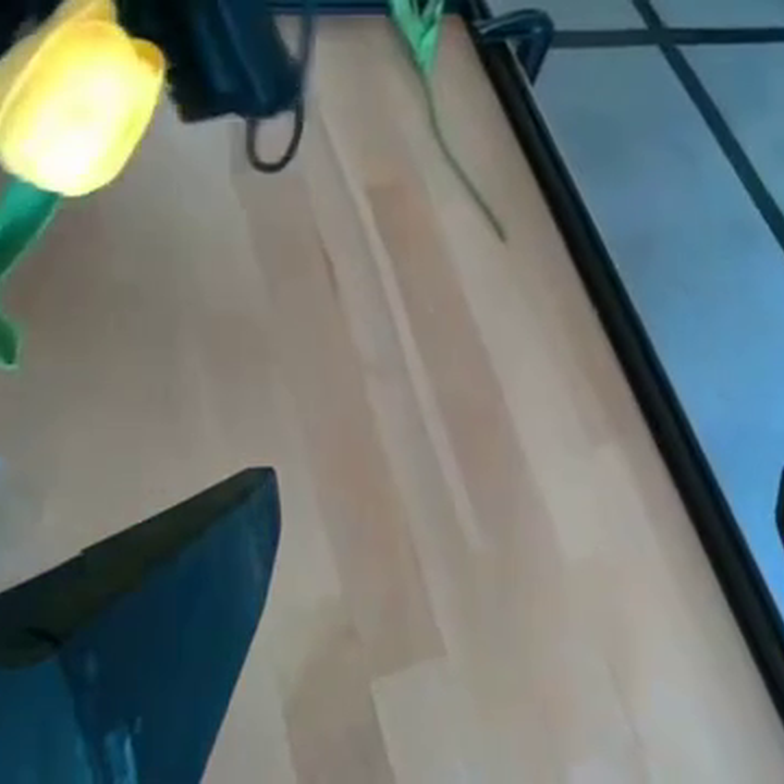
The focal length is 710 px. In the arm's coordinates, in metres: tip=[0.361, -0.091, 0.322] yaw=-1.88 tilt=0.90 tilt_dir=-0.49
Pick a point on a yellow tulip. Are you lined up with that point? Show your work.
Yellow tulip: pixel (70, 88)
Where the gripper would land if lowered vertically: (337, 712)
Gap right in the image ≈ -0.096 m
Gap up in the image ≈ 0.103 m
Image right, in the arm's axes = (cos(yaw), sin(yaw)) = (cos(-1.88), sin(-1.88)) = (-0.304, -0.953)
Image up, in the arm's axes = (-sin(yaw), cos(yaw)) = (0.953, -0.304)
Move = gap right · image right + gap up · image up = -0.096 · (-0.304, -0.953) + 0.103 · (0.953, -0.304) = (0.127, 0.060) m
New position = tip + move = (0.361, -0.091) + (0.127, 0.060) = (0.488, -0.031) m
Length of the move = √(0.127² + 0.060²) = 0.140 m
Lined up (within 0.02 m)? 0.140 ≥ 0.02, so no
